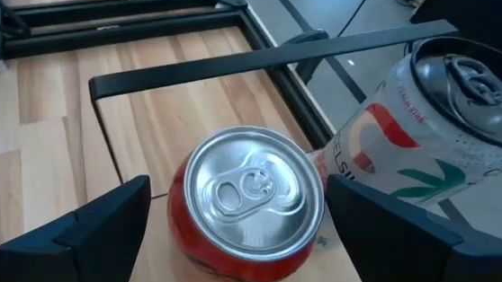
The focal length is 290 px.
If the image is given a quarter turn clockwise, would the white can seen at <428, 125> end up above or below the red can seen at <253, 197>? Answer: below
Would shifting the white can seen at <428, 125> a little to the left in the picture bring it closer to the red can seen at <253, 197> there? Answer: yes
